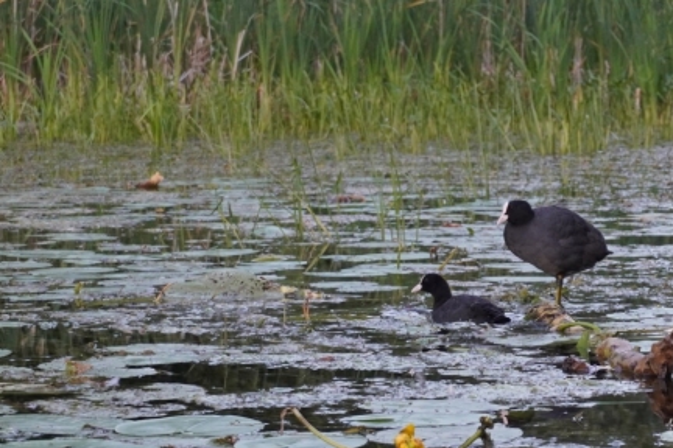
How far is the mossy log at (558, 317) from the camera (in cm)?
899.2
